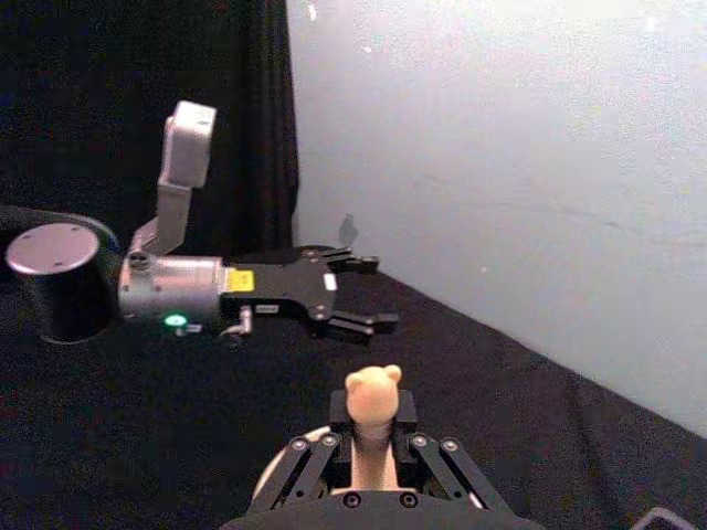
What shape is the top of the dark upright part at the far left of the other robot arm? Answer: Round
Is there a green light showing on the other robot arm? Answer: Yes, a green light is glowing on its silver section.
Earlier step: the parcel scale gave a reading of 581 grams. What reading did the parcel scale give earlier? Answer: The parcel scale read 581 grams.
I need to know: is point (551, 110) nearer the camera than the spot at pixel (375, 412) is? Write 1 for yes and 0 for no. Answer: 0
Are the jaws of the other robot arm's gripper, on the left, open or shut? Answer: Open
